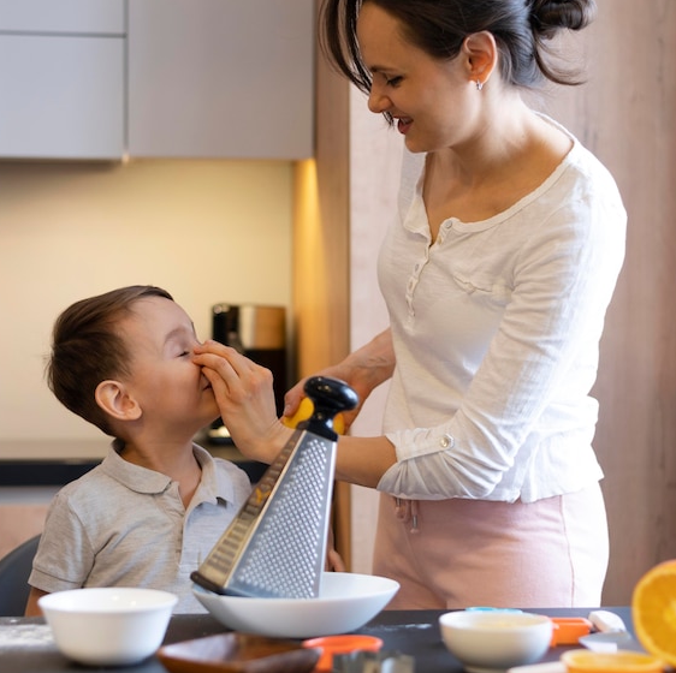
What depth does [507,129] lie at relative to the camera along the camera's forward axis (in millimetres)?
1496

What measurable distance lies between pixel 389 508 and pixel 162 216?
1.88m

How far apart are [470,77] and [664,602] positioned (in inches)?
29.1

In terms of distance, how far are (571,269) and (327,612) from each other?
1.71 ft

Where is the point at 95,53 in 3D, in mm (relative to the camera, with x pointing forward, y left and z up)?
(2851, 571, 667)

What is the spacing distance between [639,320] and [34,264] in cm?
165

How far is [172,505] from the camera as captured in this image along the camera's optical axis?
1500 millimetres

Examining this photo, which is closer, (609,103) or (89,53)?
(609,103)

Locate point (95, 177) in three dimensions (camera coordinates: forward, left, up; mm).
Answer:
(3250, 652, 429)

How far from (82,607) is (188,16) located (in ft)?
6.84

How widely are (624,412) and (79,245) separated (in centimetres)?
158

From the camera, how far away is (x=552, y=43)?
2317mm

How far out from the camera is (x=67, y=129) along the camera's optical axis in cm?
286

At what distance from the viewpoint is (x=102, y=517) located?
1454 millimetres

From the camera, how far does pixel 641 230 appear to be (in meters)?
2.41

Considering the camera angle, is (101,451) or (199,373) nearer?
(199,373)

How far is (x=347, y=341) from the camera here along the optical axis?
7.79 ft

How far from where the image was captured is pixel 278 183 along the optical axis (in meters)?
3.34

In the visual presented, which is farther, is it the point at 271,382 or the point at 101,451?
the point at 101,451

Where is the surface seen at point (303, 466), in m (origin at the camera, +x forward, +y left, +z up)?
(1.02, 0.03, -0.11)

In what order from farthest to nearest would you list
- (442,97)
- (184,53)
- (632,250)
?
(184,53)
(632,250)
(442,97)

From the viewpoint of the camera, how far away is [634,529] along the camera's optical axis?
2.42 meters

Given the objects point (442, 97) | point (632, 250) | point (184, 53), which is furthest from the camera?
point (184, 53)
